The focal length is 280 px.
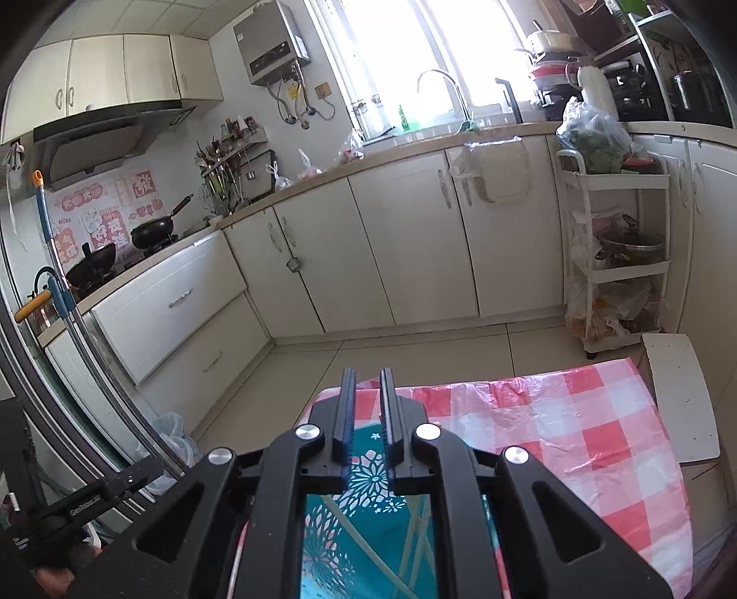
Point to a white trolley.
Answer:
(617, 272)

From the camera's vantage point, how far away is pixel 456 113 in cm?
119.7

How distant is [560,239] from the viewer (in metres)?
0.835

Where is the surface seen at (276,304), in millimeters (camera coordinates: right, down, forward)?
(-472, -19, 1399)

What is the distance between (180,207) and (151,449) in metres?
1.210

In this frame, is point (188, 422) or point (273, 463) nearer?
point (273, 463)

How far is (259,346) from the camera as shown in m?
1.463

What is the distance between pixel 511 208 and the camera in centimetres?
84.5

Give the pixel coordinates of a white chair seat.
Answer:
(682, 396)

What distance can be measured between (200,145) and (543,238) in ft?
6.890

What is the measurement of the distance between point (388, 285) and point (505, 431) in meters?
0.911

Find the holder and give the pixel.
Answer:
(369,521)

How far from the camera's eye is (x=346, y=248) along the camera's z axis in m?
1.128

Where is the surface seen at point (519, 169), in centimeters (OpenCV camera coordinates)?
(44.4, -40.7, 67.4)

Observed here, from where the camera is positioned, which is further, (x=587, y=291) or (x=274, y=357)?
(x=274, y=357)

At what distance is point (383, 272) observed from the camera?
113.7 cm

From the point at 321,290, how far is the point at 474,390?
1000 millimetres

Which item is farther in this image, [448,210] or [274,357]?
[274,357]

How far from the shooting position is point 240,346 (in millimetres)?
1341

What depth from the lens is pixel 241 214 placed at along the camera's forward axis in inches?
46.61
